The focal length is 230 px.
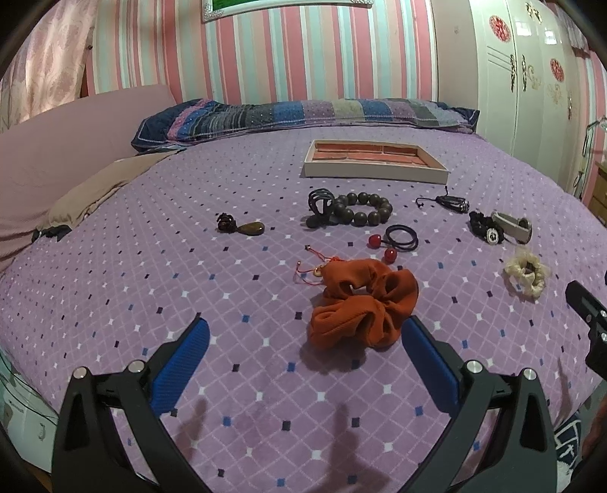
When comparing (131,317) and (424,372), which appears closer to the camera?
(424,372)

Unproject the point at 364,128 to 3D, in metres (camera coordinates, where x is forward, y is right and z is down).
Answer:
(1.053, 0.305, -0.614)

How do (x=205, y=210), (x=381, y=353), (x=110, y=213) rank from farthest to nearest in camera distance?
(x=110, y=213)
(x=205, y=210)
(x=381, y=353)

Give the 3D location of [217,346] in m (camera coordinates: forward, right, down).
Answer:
(0.193, -0.080, 0.091)

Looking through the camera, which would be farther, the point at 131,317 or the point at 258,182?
the point at 258,182

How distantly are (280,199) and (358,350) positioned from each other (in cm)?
30.4

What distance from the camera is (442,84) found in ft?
4.284

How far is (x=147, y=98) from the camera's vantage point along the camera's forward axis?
1.179m

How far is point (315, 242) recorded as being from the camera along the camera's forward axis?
29.7cm

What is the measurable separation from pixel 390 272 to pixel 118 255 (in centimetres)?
40.4

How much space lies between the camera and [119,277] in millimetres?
263

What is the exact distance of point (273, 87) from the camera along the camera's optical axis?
59.89 inches

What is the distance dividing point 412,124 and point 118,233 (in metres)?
1.417

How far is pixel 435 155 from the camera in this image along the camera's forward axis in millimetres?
631

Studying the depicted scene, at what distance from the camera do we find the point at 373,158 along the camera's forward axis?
59.5 cm

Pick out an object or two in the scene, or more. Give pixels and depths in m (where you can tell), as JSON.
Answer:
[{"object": "small brown pendant", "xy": [244, 229], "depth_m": 0.324}, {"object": "striped pillow", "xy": [303, 115], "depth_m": 1.108}, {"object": "compartmented tray", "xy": [374, 175], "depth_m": 0.471}, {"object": "orange scrunchie", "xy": [364, 303], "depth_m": 0.154}, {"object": "dark bead bracelet", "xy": [360, 212]}]

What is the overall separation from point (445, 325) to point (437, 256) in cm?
10.1

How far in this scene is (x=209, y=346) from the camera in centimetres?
19.3
